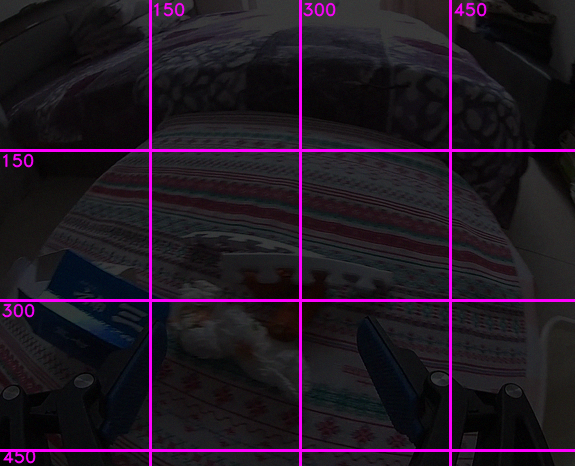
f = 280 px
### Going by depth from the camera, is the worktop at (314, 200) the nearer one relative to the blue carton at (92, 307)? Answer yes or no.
no

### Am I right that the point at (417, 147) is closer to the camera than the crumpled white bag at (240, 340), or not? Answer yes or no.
no

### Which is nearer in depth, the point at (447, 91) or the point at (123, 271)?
point at (123, 271)

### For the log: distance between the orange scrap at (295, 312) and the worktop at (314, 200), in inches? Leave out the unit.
5.7

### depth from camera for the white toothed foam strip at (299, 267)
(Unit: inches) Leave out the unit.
9.0

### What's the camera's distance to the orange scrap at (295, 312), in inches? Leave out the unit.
8.3

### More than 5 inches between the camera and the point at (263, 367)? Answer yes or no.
yes

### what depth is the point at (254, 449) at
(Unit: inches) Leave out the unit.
6.4

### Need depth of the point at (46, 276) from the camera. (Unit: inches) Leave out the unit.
6.3

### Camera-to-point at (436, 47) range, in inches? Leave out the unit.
21.9

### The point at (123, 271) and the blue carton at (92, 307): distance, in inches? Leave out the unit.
2.4

